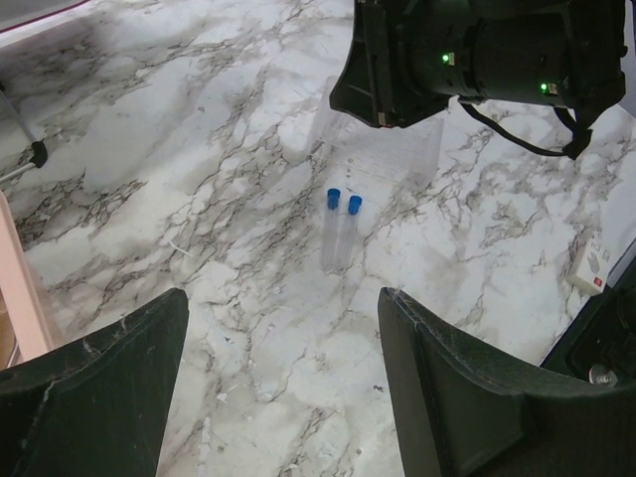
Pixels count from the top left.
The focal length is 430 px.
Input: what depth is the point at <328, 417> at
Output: Roughly 35.1 cm.
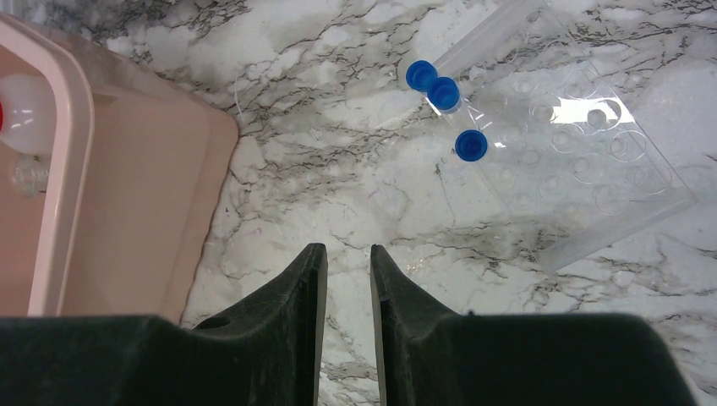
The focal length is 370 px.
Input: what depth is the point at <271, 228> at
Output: Roughly 31.2 cm.
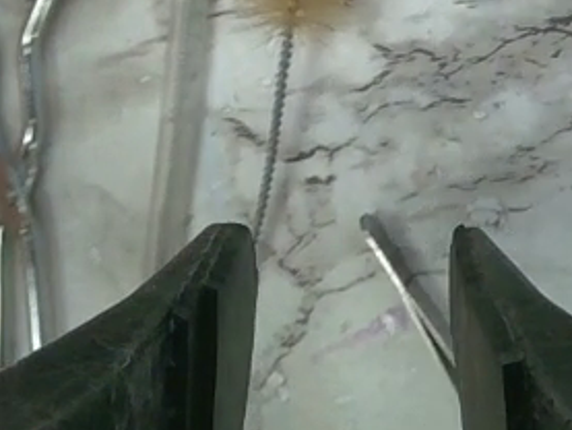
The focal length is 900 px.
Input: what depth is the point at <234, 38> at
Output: Roughly 20.5 cm.
